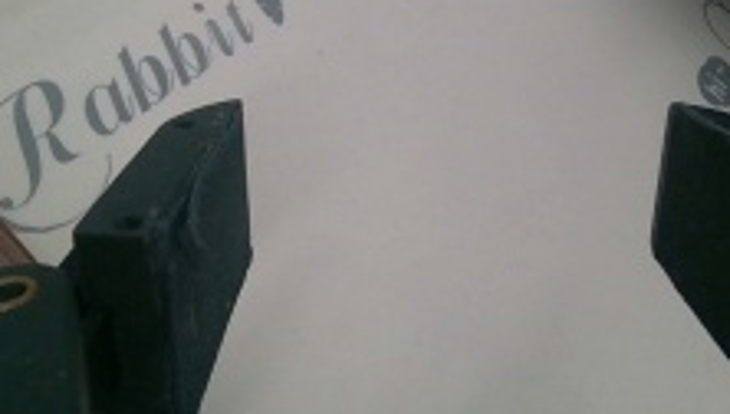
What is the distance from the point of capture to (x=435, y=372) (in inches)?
6.95

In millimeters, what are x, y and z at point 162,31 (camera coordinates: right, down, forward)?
(-53, -46, 184)

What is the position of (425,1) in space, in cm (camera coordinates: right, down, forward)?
(2.0, -6.8, 23.2)

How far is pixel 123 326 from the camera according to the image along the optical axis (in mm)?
75

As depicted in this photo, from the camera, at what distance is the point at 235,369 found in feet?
0.515

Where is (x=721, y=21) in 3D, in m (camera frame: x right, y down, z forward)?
(0.159, -0.083, 0.308)

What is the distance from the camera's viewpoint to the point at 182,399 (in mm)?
80

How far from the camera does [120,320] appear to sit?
75mm

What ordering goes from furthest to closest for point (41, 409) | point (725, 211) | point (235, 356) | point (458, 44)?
point (458, 44) → point (235, 356) → point (725, 211) → point (41, 409)

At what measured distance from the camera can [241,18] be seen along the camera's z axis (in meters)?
0.197

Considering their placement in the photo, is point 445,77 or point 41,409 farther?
point 445,77

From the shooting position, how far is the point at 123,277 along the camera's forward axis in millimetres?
73

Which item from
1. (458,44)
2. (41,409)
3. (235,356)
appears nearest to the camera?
(41,409)

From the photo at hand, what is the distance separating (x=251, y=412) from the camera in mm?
154

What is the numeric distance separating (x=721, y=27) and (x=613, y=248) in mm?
150

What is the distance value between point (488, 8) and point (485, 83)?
34 millimetres

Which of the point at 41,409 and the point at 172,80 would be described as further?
the point at 172,80

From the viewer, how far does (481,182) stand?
0.209 metres

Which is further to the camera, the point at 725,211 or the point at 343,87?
the point at 343,87

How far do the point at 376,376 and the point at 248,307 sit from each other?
1.34 inches

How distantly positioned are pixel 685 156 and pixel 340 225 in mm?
99

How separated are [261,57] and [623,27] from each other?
0.509 ft

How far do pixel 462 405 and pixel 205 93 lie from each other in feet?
0.329
